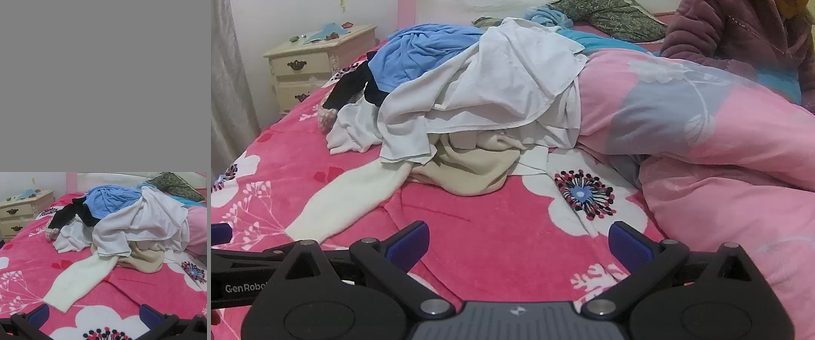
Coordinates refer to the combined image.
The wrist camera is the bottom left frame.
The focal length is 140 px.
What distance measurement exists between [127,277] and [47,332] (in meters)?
0.27

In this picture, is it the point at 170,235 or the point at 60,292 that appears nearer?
the point at 60,292

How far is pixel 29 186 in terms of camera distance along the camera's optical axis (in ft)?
4.27

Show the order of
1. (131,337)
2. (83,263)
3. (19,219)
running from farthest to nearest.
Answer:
(19,219)
(83,263)
(131,337)

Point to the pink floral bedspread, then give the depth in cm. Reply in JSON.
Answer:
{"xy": [130, 290], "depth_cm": 35.1}

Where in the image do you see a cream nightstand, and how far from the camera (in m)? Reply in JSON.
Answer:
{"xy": [22, 212], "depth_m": 1.076}

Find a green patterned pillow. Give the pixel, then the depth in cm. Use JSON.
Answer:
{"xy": [175, 184], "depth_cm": 93.3}

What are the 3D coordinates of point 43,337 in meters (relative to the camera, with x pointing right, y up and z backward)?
(-0.032, -0.043, -0.059)

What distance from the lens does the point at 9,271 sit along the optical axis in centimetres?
39.1

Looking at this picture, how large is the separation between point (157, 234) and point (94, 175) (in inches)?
38.85

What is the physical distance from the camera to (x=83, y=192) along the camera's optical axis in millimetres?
1206

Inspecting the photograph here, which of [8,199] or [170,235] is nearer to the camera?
[170,235]

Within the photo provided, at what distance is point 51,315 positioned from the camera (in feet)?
0.96

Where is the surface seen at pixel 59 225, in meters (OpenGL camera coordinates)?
(-0.172, 0.125, -0.529)

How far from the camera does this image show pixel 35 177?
1.24 meters

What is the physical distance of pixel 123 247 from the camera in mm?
433

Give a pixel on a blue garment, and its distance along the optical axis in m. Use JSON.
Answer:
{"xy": [108, 199], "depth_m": 0.463}

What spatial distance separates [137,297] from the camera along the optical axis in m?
0.33

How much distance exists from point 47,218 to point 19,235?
0.21 metres

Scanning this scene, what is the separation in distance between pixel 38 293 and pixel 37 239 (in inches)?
11.83

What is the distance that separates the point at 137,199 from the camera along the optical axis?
495 millimetres
